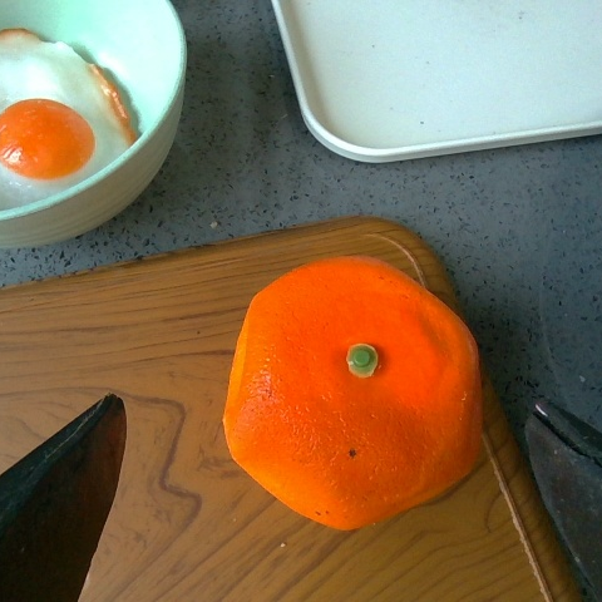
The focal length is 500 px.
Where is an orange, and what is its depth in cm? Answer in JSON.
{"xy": [351, 419], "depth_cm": 11.3}
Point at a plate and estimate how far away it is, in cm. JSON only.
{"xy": [399, 78], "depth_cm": 24.4}
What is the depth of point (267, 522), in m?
0.16
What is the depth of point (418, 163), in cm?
22.6
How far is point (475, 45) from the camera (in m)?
0.26
